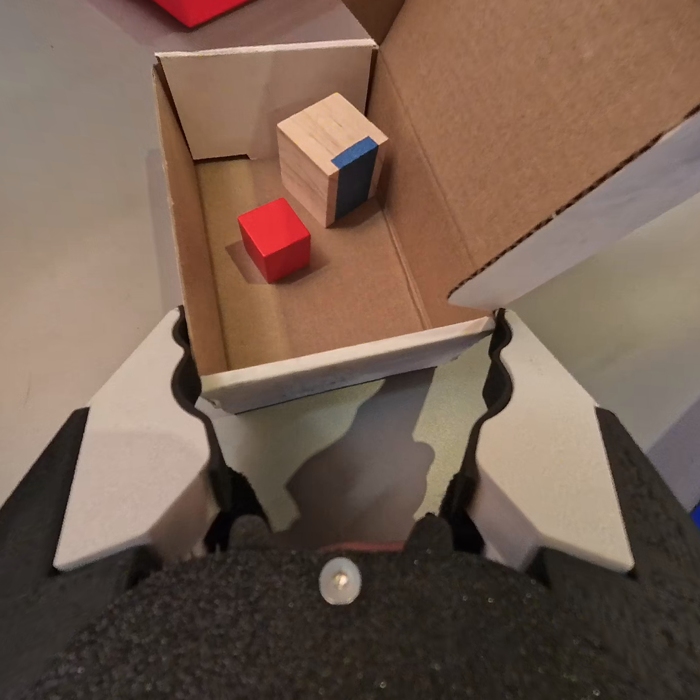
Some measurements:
<question>Between the box near (335, 368) and the spot at pixel (693, 348), which is further from where the shot was taken?</question>
<answer>The spot at pixel (693, 348), it's more distant.</answer>
<question>Quick one: depth of the spot at pixel (305, 195), in millimetres?</question>
<answer>It's about 186 mm away.</answer>
<question>Based on this photo, what's the distance between the box near (335, 368) and the spot at pixel (196, 363), in millimetres?</question>
<answer>45 mm</answer>
<question>Determine whether the spot at pixel (682, 51) is positioned at a distance of less than 30 mm from the camera. (Y/N)</question>
<answer>N</answer>
<question>Work out whether the spot at pixel (196, 363) or the spot at pixel (415, 609) is the more distant one.</question>
<answer>The spot at pixel (196, 363), it's more distant.</answer>
<question>Give the depth of the spot at pixel (636, 424) relative to the camera. (in millimetres)</question>
<answer>Somewhere near 182 mm.</answer>
<question>Depth reading at the spot at pixel (589, 22), in millimetres?</question>
<answer>92 mm or so.</answer>
